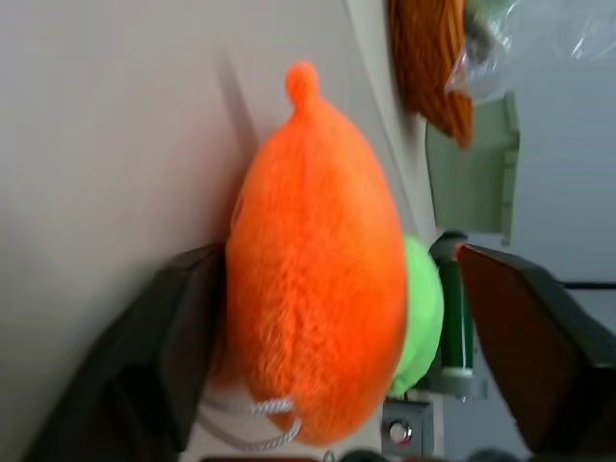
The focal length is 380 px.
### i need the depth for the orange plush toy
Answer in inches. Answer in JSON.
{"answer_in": 3.1}

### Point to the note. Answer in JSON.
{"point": null}

